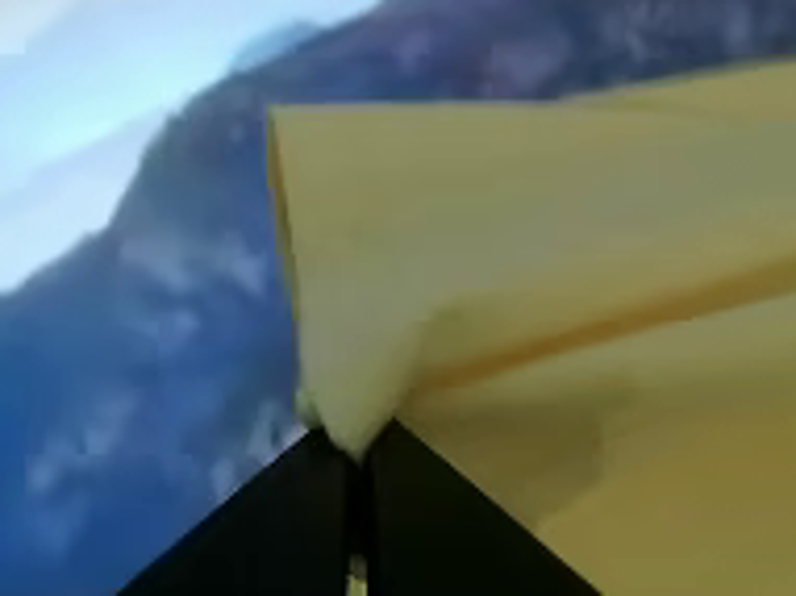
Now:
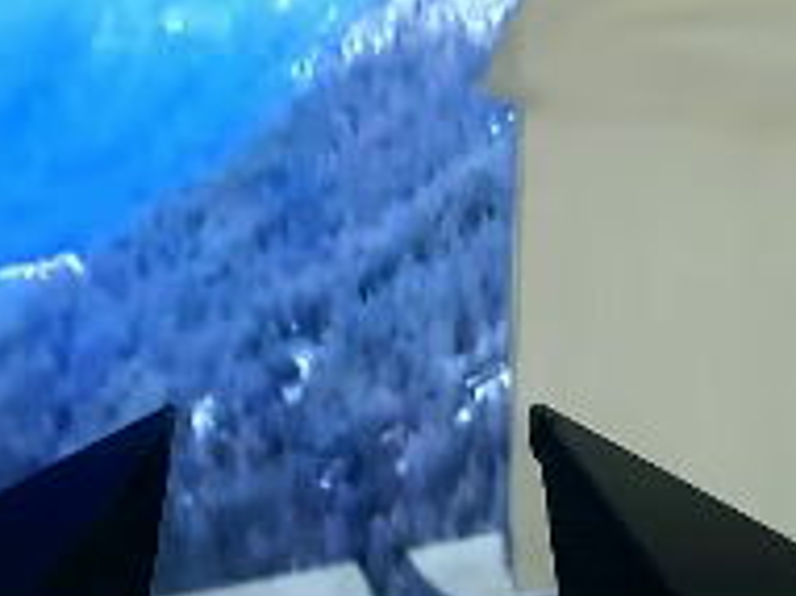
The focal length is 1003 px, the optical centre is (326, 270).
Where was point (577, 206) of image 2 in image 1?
out of view
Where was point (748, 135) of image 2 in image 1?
out of view
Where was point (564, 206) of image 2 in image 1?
out of view
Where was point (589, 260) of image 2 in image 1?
out of view
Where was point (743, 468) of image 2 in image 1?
out of view
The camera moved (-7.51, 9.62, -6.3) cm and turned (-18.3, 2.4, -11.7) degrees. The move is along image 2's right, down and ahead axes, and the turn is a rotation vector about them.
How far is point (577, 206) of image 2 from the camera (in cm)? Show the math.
Same point in image 1: out of view, so can't triangulate
Estimated depth ≈ 34.8 cm
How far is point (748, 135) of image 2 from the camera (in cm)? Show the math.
Same point in image 1: out of view, so can't triangulate
Estimated depth ≈ 34.8 cm
